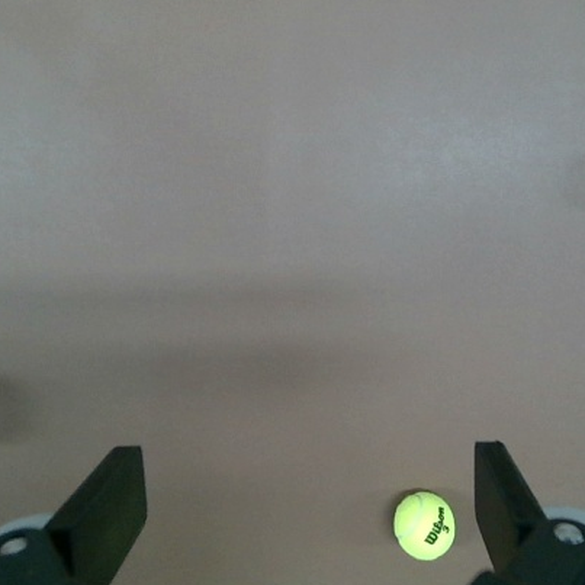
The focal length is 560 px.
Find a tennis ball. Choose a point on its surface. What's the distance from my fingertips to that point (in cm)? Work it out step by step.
Where the fingertips would meet: pixel (310, 452), depth ≈ 16.4 cm
Tennis ball: pixel (423, 524), depth ≈ 60.3 cm
Ahead = object depth - fingertip depth = 60.3 - 16.4 = 43.9 cm
Right of the fingertips ≈ 9.3 cm
Down from the fingertips ≈ 23.9 cm
Total distance = sqrt(ahead^2 + right^2 + down^2) = sqrt(43.9^2 + 9.3^2 + 23.9^2) = 50.8 cm
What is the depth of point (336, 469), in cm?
66.0
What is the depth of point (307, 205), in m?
0.634
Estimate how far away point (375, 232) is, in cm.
63.4
